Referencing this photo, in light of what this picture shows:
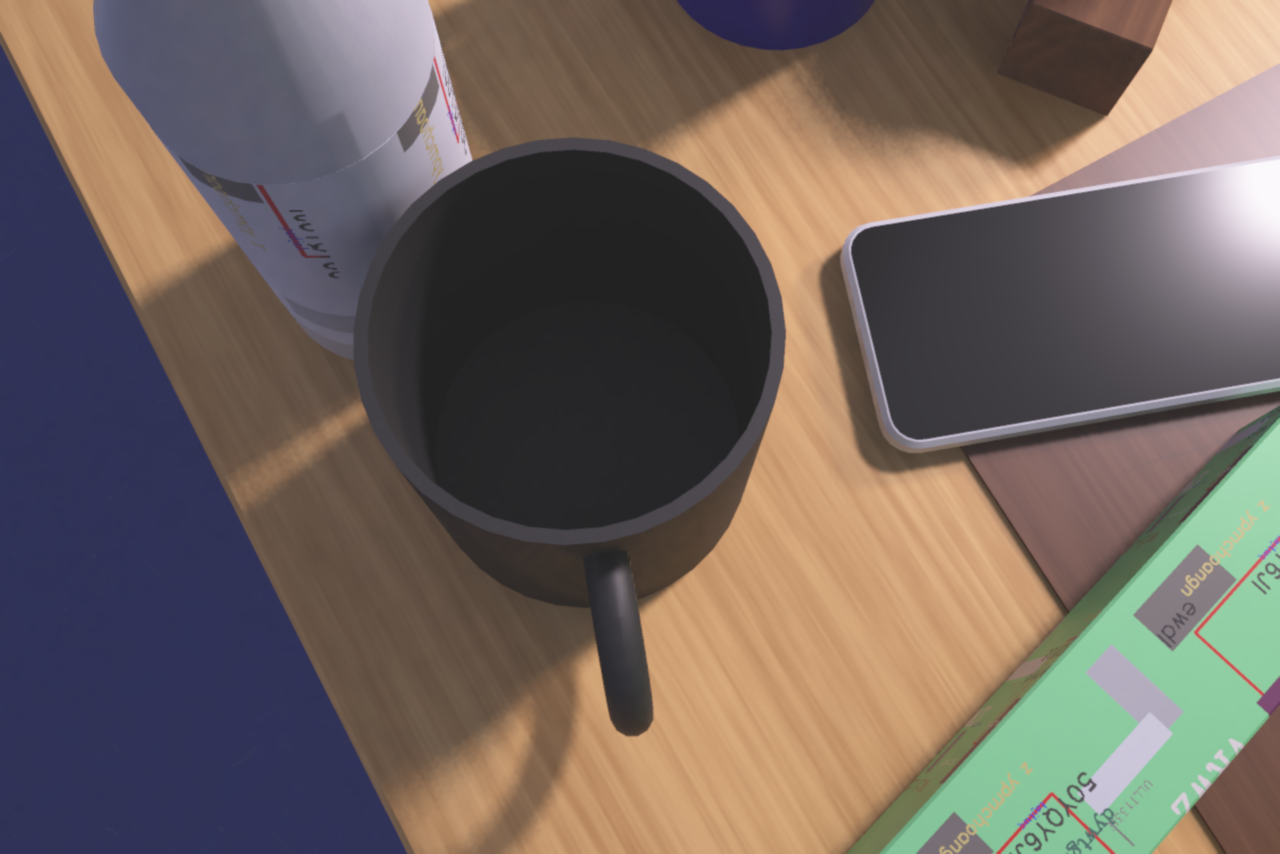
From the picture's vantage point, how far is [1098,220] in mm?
354

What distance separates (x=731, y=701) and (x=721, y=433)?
73 millimetres

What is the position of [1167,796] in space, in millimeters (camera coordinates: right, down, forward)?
(121, 85, 283)

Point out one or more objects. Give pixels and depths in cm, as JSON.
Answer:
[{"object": "mug", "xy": [575, 376], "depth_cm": 34.8}]

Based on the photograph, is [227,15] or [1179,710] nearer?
[227,15]

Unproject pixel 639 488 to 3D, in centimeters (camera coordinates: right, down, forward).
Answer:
(0.0, 1.7, 33.9)

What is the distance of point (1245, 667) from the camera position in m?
0.291

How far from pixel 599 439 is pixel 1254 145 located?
21.6 centimetres

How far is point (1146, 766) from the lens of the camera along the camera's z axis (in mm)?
284

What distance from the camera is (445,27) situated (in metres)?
0.384

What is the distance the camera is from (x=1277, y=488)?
0.303 meters

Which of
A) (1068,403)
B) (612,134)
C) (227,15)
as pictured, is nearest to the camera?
(227,15)

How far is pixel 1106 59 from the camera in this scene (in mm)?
352

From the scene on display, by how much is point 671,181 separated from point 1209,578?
0.526 ft

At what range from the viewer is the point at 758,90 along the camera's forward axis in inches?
14.87

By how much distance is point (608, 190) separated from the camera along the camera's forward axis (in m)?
0.287

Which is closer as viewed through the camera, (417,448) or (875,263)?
(417,448)

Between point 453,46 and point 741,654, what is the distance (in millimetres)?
205
